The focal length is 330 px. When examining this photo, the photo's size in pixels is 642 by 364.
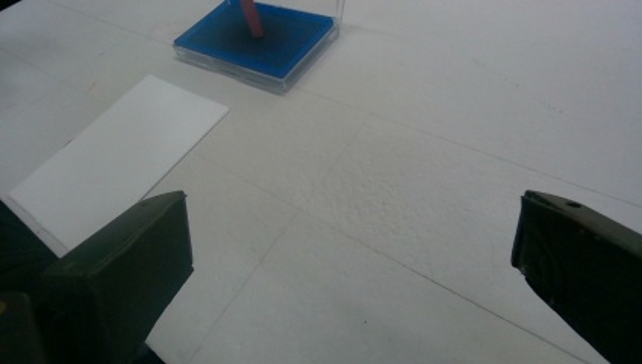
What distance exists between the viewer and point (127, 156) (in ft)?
0.836

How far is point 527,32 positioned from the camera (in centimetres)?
27.1

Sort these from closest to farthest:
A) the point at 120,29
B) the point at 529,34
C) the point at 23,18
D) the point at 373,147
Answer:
the point at 373,147
the point at 529,34
the point at 120,29
the point at 23,18

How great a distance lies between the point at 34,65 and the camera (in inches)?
14.02

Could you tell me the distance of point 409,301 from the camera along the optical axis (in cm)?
16.7

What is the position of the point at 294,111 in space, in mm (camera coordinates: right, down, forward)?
(-19, -55, 256)

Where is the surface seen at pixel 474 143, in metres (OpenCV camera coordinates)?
(0.103, -0.026, 0.217)

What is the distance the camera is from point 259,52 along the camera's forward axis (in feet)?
0.924

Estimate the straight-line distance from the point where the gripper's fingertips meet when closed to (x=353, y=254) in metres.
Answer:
0.080

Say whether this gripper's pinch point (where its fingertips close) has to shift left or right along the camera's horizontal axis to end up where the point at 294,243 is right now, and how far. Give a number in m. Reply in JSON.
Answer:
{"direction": "left", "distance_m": 0.024}

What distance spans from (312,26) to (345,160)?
142 millimetres

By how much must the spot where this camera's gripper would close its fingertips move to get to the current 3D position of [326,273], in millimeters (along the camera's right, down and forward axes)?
(-5, 42, 69)

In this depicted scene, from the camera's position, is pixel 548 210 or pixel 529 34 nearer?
pixel 548 210

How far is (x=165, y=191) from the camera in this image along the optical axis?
0.230 meters

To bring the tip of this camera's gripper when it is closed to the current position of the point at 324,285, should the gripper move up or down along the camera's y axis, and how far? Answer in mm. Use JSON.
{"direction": "down", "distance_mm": 47}

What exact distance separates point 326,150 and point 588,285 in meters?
0.174

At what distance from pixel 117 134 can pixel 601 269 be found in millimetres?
311

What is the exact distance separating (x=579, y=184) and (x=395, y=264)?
0.120 meters

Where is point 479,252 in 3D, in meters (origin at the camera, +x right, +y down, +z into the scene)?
(0.086, 0.038, 0.176)

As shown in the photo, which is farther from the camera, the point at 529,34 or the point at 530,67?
the point at 529,34

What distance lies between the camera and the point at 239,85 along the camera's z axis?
0.932ft

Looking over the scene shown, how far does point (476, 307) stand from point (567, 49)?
22.3cm

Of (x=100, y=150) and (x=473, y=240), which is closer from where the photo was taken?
(x=473, y=240)

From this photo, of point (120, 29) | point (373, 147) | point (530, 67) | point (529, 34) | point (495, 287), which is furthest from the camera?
point (120, 29)

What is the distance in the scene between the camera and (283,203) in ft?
0.688

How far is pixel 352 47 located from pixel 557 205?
0.813 feet

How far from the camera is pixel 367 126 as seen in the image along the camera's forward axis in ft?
0.777
